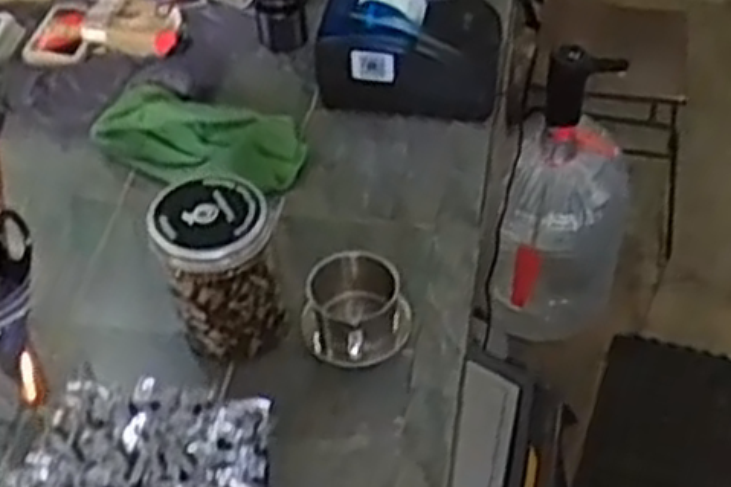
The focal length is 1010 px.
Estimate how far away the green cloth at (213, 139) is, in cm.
97.0
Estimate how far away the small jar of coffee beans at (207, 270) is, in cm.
79.9
